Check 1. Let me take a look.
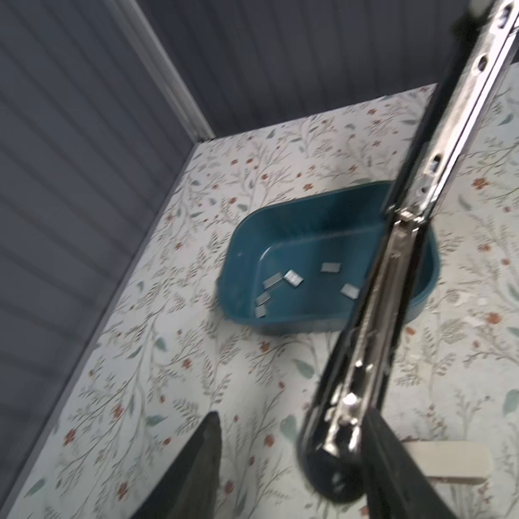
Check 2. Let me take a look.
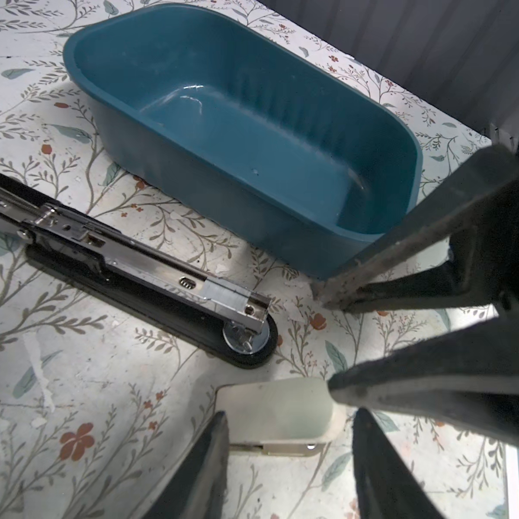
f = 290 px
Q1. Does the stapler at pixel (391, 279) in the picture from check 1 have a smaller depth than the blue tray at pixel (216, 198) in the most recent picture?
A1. yep

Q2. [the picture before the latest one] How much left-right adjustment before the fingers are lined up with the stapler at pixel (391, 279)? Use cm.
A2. right by 5.6 cm

